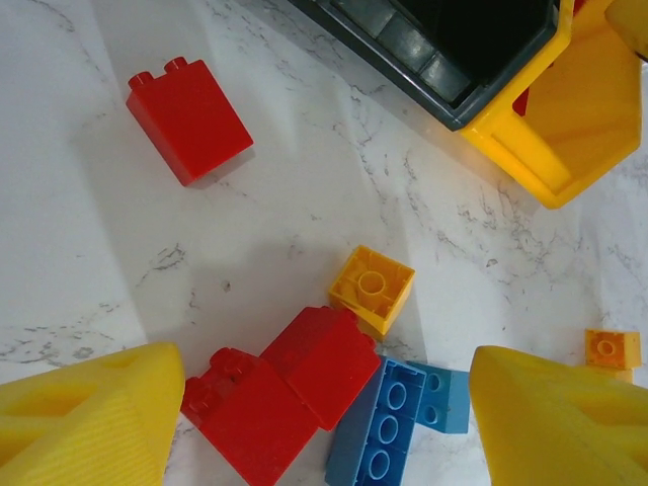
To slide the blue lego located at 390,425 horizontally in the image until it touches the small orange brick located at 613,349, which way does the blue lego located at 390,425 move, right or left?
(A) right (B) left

(A) right

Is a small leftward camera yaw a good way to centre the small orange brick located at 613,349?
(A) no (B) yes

(A) no

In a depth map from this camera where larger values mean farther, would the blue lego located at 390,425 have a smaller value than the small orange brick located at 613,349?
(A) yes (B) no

(A) yes

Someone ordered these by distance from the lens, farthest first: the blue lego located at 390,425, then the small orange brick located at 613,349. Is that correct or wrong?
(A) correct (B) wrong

(B) wrong

